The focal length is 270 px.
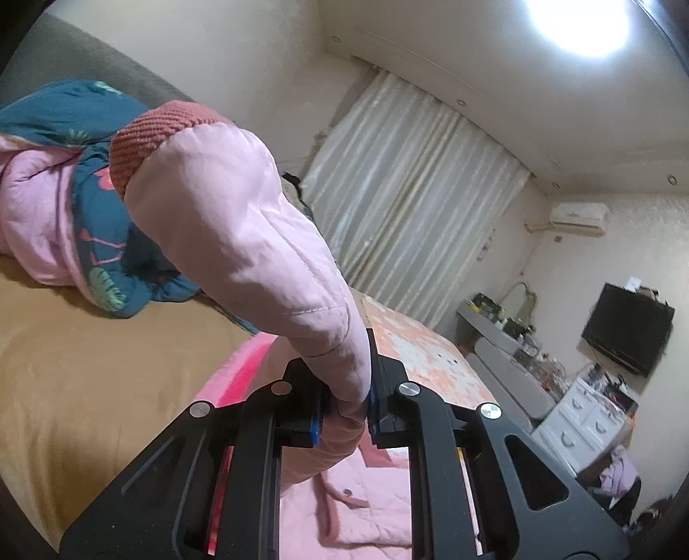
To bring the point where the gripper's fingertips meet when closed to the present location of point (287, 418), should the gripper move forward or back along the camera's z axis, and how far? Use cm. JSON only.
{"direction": "back", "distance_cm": 6.3}

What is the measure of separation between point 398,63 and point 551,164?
6.540 ft

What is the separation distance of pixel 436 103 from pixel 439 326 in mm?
2625

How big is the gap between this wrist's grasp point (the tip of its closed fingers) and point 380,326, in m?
1.244

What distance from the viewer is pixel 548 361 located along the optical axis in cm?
168.5

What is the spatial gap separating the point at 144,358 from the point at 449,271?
292.9 cm

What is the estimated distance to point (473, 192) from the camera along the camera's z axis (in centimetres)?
265.1

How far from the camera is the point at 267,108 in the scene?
2274 millimetres

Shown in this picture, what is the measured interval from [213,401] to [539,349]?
2.526 metres

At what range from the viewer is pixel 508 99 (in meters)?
1.683

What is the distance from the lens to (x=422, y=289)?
115.11 inches

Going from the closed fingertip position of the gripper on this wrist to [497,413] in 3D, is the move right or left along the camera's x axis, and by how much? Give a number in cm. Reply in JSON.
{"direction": "right", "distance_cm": 4.6}

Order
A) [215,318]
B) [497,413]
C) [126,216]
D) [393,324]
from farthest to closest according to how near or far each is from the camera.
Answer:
[393,324] → [215,318] → [126,216] → [497,413]

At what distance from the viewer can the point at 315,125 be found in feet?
8.529

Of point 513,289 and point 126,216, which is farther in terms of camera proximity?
point 513,289

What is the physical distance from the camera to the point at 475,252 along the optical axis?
2.773m

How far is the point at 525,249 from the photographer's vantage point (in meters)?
2.779

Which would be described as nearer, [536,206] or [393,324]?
[393,324]

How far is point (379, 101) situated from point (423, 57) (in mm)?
759

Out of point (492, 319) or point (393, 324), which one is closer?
point (393, 324)

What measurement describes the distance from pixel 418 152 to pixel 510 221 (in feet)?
4.643

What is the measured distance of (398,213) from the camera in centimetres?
267.9

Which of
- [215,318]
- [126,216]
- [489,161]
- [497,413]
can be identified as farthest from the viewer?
[489,161]

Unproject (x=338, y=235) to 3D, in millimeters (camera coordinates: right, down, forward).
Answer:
(-60, -416, 2804)

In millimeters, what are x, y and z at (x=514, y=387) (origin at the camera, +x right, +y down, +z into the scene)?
(1304, 869, 1594)

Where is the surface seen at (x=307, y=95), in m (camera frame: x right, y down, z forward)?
(-0.427, -2.061, 2.533)

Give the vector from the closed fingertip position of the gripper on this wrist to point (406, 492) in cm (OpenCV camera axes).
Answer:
(10.5, 33.4, 19.7)
